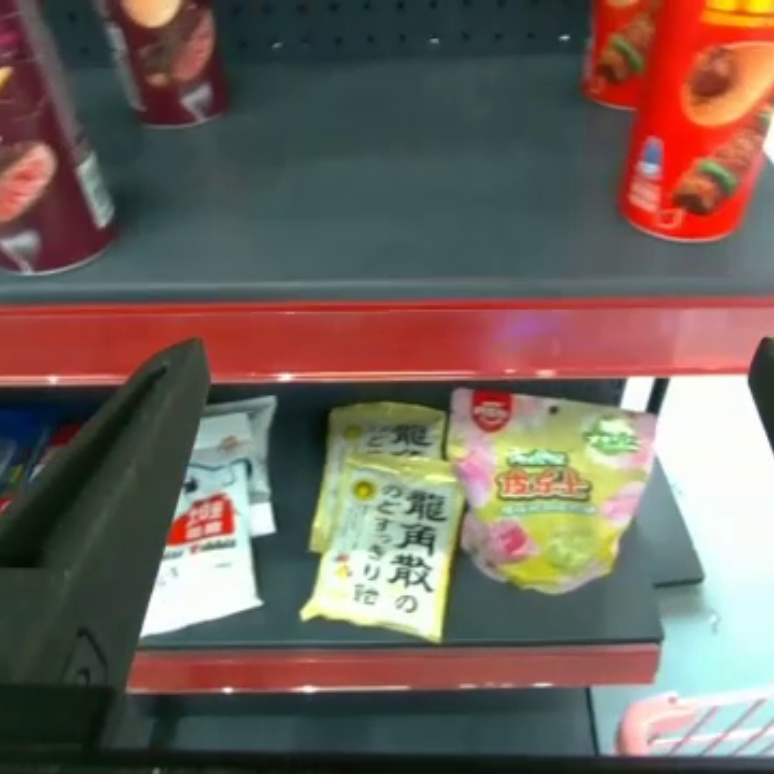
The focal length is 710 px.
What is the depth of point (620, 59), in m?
0.456
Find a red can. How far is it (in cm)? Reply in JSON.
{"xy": [727, 39], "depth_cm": 29.6}
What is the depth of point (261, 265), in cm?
35.4
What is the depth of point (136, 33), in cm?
42.5
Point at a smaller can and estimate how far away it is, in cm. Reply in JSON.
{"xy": [607, 39], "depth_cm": 45.5}
